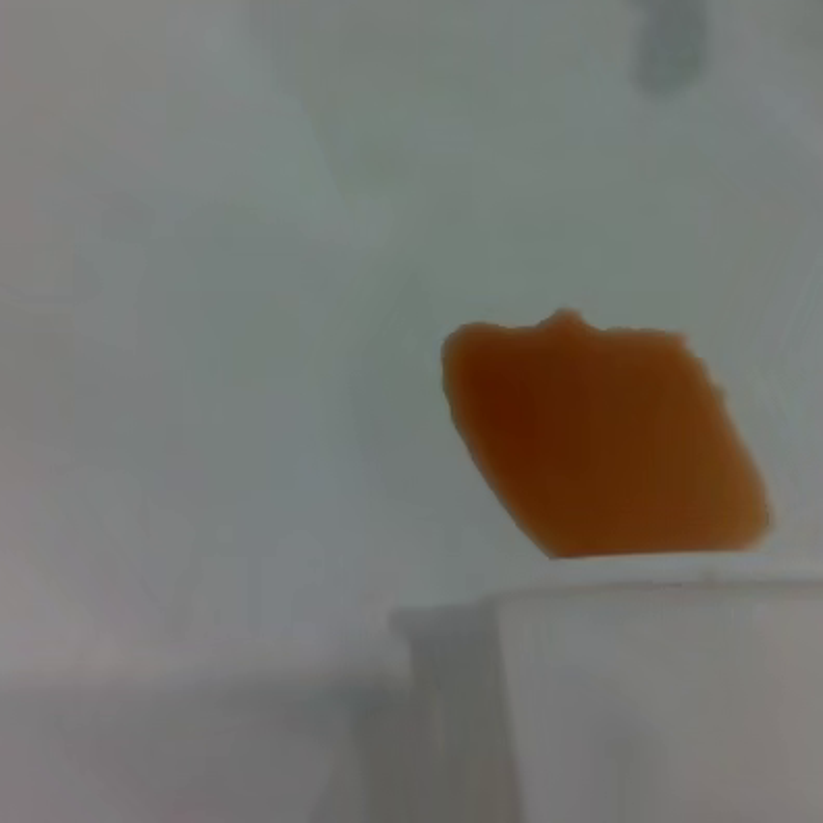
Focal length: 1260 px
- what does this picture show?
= a blurry view of a plain greyish-white scene with an orange-brown patch just above the edge of a pale, boxy shape.
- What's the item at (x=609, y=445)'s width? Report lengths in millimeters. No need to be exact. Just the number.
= 51
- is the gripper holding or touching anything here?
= i can't clearly make out a gripper in this view, so i can't see it holding or touching anything.
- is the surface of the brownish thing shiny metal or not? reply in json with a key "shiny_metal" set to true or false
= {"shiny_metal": false}
